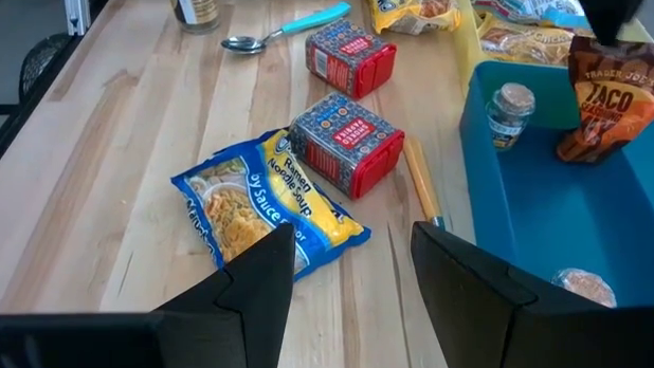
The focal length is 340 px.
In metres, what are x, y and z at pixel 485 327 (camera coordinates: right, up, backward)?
(0.031, -0.028, -0.068)

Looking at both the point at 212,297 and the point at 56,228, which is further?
the point at 56,228

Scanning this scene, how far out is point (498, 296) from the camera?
6.3 cm

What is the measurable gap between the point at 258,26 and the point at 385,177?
29.3cm

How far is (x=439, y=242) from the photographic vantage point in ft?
0.289

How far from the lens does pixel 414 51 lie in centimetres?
44.6

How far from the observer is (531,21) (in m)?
0.401

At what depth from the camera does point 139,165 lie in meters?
0.328

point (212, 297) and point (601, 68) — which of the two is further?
point (601, 68)

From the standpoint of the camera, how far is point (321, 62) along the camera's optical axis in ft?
1.259

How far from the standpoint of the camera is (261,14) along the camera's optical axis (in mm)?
491

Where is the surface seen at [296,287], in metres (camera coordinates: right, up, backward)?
(-0.023, -0.079, -0.264)

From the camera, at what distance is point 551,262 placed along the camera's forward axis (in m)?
0.279

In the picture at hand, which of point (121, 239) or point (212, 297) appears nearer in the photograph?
point (212, 297)

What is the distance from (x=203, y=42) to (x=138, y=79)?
98mm

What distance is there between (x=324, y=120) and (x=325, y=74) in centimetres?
10.6

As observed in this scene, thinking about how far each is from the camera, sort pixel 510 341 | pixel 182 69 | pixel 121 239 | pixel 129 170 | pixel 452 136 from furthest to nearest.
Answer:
pixel 182 69, pixel 452 136, pixel 129 170, pixel 121 239, pixel 510 341

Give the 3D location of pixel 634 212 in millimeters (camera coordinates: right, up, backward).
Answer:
(280, -26, -309)

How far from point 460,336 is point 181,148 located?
1.063 ft

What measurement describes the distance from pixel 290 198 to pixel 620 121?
0.290 meters

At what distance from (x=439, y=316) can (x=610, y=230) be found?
30.4cm

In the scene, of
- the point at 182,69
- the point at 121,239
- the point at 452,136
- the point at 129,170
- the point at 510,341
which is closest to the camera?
the point at 510,341

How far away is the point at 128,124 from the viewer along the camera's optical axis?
1.178 ft
